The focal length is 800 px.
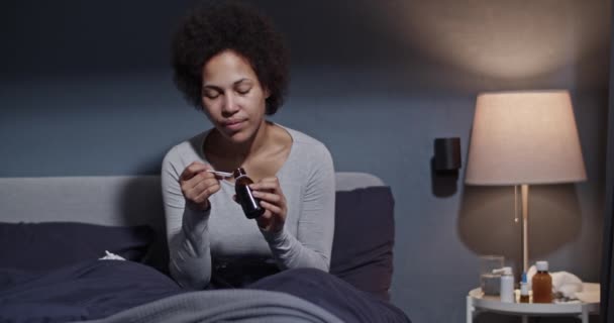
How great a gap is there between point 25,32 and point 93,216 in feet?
2.62

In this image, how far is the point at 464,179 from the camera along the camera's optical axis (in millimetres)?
2867

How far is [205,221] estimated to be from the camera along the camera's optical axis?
6.73ft

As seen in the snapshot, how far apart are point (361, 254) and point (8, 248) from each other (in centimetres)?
115

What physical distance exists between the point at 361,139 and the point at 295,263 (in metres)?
0.92

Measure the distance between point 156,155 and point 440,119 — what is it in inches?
41.9

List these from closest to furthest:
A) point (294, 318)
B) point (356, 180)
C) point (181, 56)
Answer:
point (294, 318)
point (181, 56)
point (356, 180)

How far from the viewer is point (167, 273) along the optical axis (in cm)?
271

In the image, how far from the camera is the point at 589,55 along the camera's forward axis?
9.16 ft

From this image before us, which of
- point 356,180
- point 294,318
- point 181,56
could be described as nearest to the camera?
point 294,318

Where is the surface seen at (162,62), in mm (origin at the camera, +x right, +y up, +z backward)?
(-546, 375, -3016)

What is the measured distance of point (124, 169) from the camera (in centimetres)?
304

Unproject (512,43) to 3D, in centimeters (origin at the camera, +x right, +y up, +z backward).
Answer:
(73, 42, -284)

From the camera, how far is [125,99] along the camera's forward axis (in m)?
3.03

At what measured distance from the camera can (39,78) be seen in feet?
10.1

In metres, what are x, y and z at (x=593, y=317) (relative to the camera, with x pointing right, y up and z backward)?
(1.00, -0.54, -2.79)

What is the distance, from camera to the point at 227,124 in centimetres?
213

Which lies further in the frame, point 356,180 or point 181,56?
point 356,180

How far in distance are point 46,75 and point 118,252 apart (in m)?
0.85

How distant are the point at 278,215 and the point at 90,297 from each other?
481 mm

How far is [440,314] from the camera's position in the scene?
2.91m

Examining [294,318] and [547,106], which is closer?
[294,318]
